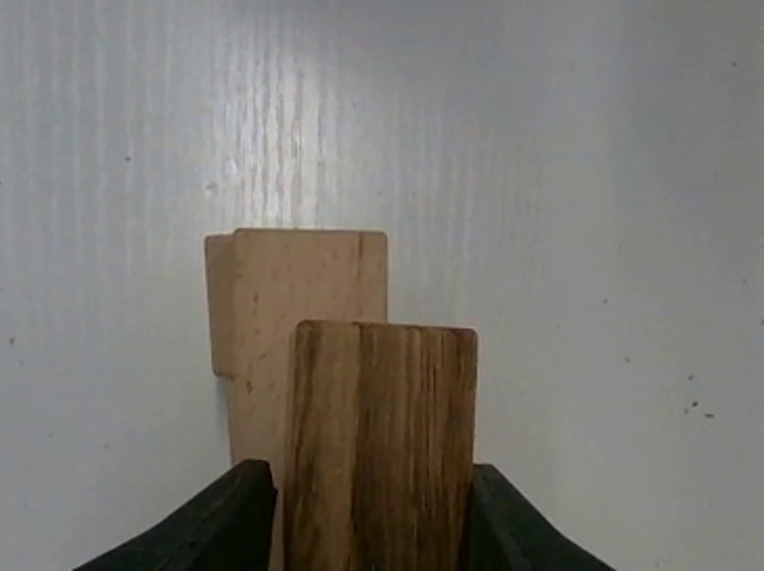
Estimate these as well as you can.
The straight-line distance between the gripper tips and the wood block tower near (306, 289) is 0.04 metres.
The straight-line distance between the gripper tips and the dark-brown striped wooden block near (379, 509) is 0.02 metres.
